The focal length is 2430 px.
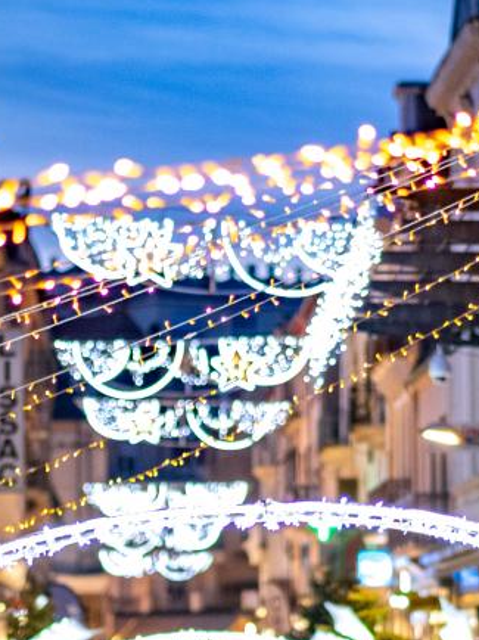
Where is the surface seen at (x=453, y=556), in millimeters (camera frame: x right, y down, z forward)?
(4163, 4604, 47176)

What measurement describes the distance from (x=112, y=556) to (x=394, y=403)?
335 inches

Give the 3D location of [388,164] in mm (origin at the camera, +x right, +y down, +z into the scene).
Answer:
(1069, -1115, 17509)

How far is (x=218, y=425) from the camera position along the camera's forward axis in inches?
1027

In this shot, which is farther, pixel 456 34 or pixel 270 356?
pixel 456 34

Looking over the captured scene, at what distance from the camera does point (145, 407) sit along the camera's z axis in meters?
27.2

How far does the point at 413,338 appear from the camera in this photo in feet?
72.6

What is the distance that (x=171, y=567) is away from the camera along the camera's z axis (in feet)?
251

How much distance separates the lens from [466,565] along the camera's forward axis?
153 feet

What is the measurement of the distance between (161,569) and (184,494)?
15.9 metres

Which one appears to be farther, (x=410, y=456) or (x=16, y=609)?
(x=410, y=456)

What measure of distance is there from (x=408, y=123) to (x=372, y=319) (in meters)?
29.6

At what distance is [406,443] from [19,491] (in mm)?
10297

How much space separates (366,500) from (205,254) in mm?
57970

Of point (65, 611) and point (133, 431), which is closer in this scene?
point (133, 431)

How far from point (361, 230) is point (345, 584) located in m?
35.5

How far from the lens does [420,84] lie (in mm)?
52518

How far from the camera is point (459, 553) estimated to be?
46.2m

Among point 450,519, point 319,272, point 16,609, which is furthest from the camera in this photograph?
point 16,609

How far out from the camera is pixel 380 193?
1763 cm

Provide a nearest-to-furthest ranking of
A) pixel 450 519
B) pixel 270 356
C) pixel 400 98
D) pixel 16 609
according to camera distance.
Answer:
pixel 450 519, pixel 270 356, pixel 16 609, pixel 400 98

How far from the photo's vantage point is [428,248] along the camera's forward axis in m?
20.7

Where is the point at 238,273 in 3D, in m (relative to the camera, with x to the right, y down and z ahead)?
(-0.01, -0.35, 18.35)
